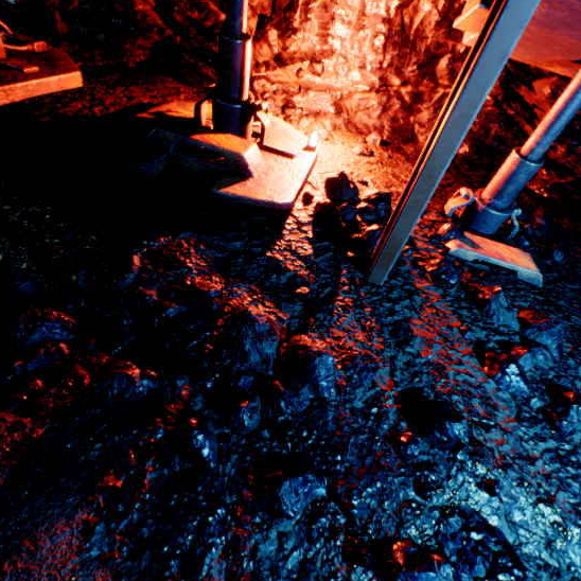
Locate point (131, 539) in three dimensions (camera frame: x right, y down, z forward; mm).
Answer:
(-549, 865, 1150)

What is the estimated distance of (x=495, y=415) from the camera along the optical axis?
5.86 ft

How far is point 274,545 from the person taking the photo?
1215 mm

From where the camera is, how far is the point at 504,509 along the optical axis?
1.47m

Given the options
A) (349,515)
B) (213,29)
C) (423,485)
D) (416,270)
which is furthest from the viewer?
(213,29)

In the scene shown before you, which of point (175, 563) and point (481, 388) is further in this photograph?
point (481, 388)

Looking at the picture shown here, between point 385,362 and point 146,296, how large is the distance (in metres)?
1.39

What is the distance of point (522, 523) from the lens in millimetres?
1447

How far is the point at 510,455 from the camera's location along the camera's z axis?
1.64 metres

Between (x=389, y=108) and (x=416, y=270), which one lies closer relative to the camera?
(x=416, y=270)

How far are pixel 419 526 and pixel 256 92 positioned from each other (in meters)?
5.05

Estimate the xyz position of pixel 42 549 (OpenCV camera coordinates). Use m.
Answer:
(-0.80, 0.84, 1.08)

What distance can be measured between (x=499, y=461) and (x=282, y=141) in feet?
11.0

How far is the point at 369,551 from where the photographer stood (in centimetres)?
125

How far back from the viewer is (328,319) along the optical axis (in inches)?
81.3

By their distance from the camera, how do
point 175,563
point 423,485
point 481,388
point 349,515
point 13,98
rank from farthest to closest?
point 13,98 → point 481,388 → point 423,485 → point 349,515 → point 175,563

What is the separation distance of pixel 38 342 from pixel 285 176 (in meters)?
2.18

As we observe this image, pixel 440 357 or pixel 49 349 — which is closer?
pixel 49 349

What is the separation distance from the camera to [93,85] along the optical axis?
4.06m

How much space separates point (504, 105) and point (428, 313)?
3.96m

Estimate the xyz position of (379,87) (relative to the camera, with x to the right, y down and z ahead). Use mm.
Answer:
(1191, -2700, 4648)

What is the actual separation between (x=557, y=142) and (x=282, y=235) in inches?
177

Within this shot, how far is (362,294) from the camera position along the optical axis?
2245 mm
